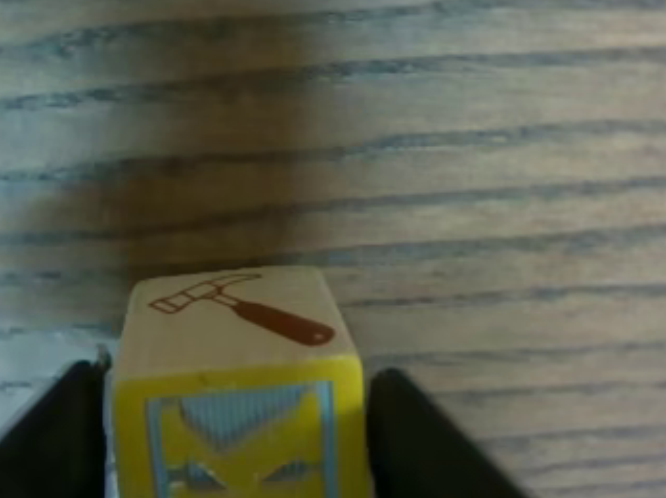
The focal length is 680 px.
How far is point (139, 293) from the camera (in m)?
0.10
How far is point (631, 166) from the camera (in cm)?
11.0
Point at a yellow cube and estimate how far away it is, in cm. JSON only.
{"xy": [235, 371], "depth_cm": 7.8}
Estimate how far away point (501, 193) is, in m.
0.11
